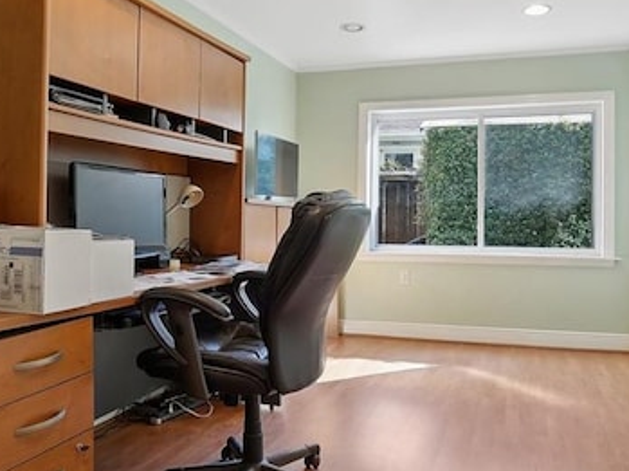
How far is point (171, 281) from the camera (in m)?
2.371
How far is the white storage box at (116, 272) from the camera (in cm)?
178.7
